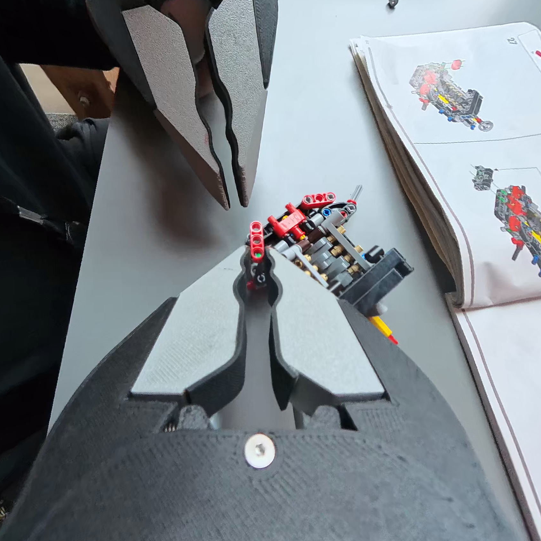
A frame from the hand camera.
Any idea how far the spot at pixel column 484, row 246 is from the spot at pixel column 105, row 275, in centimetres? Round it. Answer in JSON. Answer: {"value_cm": 26}
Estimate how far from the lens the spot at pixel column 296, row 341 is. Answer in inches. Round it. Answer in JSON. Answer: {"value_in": 3}
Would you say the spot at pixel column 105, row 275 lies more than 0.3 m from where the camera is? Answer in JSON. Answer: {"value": false}
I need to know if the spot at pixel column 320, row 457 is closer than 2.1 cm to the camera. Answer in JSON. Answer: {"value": false}
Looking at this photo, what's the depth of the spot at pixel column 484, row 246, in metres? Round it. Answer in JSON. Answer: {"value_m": 0.18}
